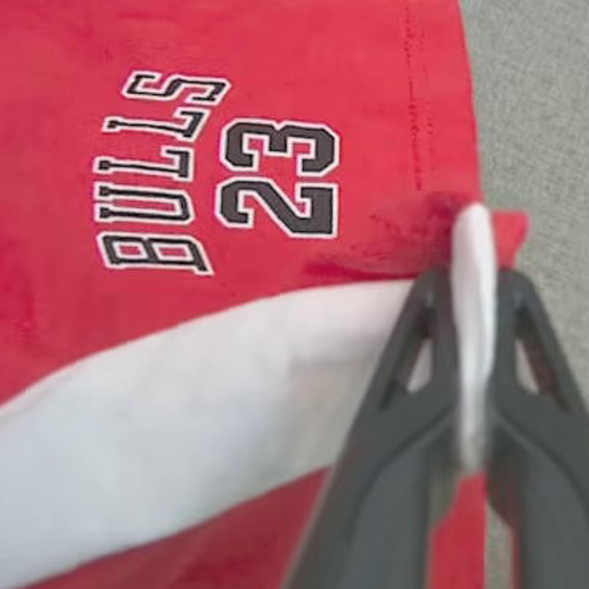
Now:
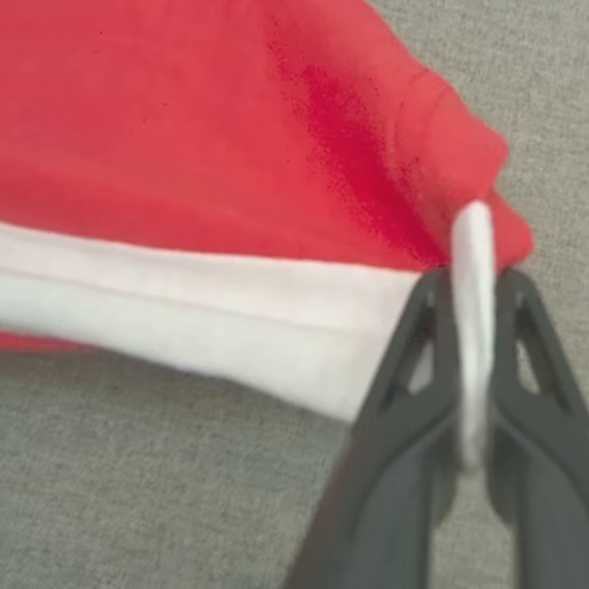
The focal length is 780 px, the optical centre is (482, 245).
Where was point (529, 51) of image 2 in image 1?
out of view
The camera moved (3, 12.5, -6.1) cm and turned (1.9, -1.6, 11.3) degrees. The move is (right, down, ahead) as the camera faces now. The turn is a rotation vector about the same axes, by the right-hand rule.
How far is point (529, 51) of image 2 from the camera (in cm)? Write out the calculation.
Match in image 1: out of view, so can't triangulate
Depth by eye ≈ 25.7 cm
